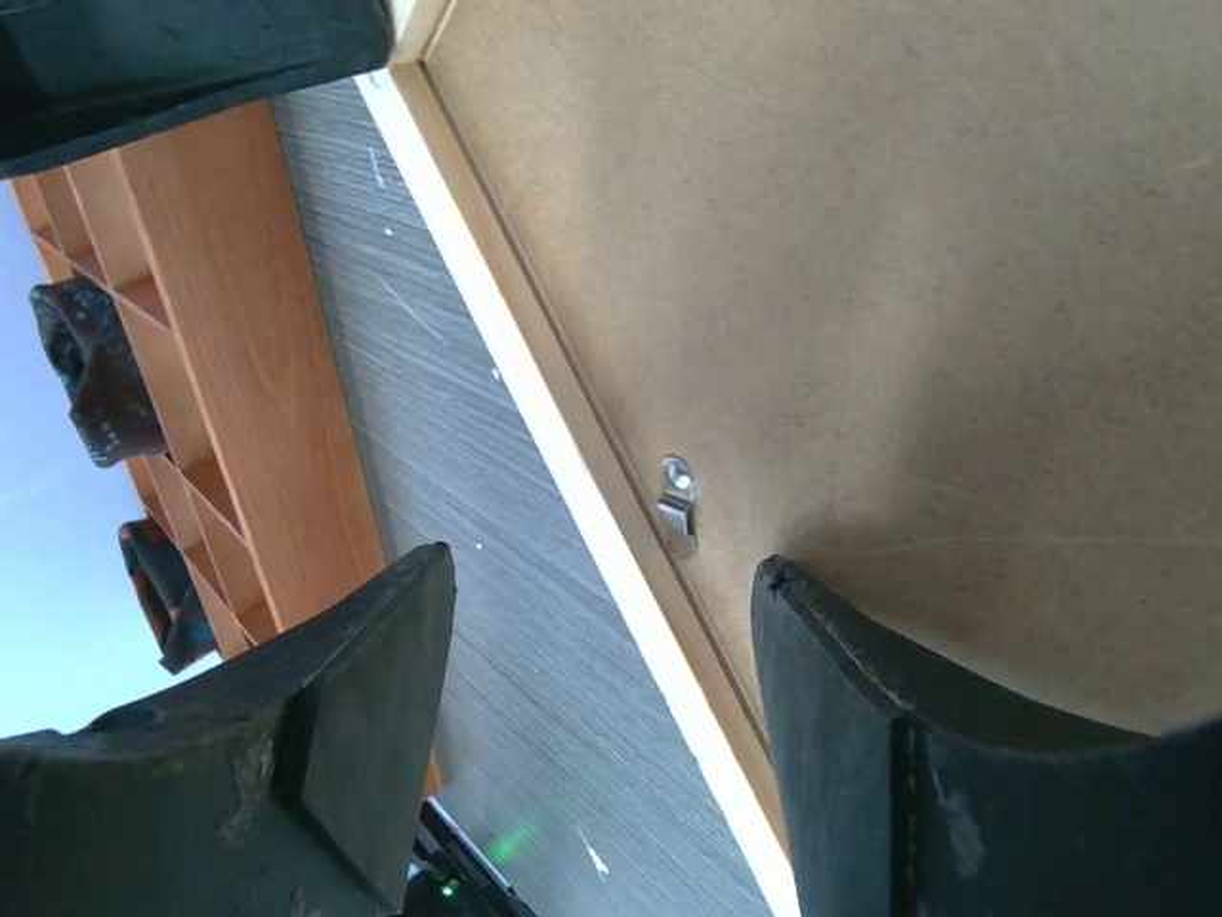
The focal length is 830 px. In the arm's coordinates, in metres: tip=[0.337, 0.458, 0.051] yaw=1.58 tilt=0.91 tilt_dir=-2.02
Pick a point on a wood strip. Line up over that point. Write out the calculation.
Wood strip: at (403, 104)
Spot straight below the gripper: (689, 523)
Error right in the image ≈ -0.072 m
Error up in the image ≈ 0.071 m
Image right, in the arm's axes = (cos(yaw), sin(yaw)) = (cos(1.58), sin(1.58)) = (-0.009, 1.000)
Image up, in the arm's axes = (-sin(yaw), cos(yaw)) = (-1.000, -0.009)
Move = error right * image right + error up * image up = -0.072 * (-0.009, 1.000) + 0.071 * (-1.000, -0.009) = (-0.070, -0.073) m
Goal = tip + move = (0.337, 0.458) + (-0.070, -0.073) = (0.267, 0.385) m
Length of the move = sqrt((-0.070)^2 + (-0.073)^2) = 0.101 m
Lined up to begin with (within 0.02 m)? 0.101 >= 0.02, so no
